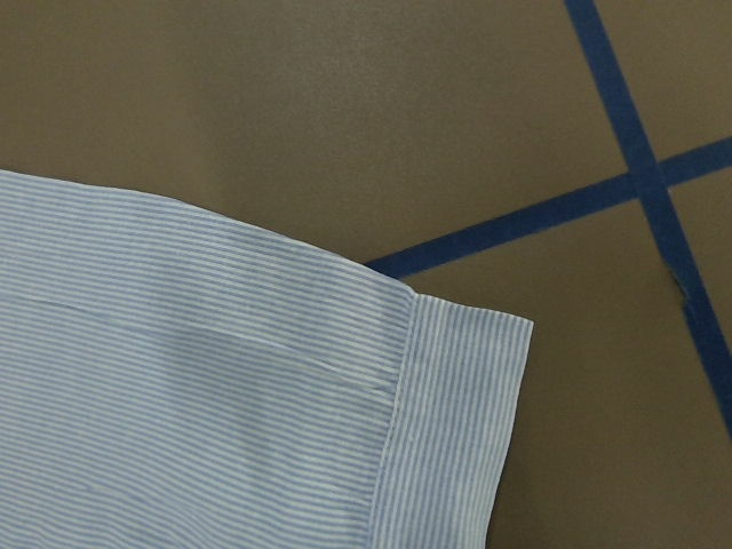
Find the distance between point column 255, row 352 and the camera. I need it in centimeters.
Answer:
20.0 cm.
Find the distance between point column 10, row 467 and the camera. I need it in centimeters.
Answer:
21.5 cm.
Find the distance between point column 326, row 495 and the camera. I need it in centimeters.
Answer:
18.6 cm.
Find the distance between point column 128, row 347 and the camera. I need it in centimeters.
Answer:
21.0 cm.
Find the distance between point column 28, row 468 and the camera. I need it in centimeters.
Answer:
21.4 cm.
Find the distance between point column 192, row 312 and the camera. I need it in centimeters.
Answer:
20.7 cm.
